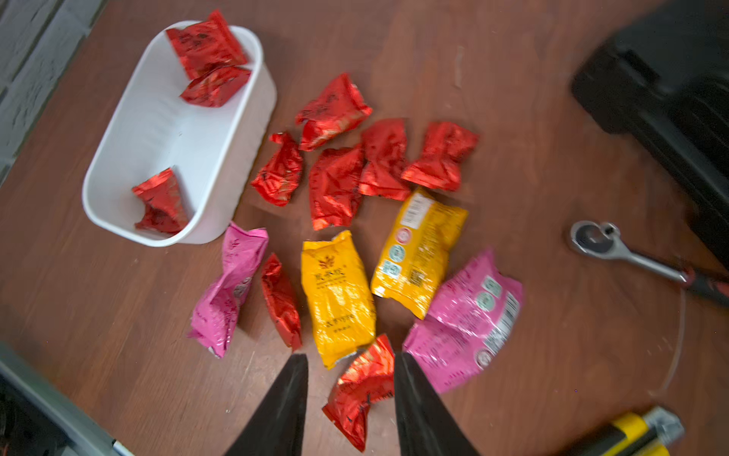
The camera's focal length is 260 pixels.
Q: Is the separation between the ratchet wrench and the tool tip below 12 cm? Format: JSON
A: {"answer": false}
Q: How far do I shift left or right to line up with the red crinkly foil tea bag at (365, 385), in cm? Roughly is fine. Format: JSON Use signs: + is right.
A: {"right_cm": 1}
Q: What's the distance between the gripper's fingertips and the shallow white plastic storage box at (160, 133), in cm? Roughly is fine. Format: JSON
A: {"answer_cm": 39}
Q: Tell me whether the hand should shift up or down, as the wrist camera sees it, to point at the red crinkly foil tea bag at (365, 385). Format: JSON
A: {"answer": "down"}
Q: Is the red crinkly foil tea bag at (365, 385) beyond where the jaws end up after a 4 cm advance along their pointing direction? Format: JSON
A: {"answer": true}
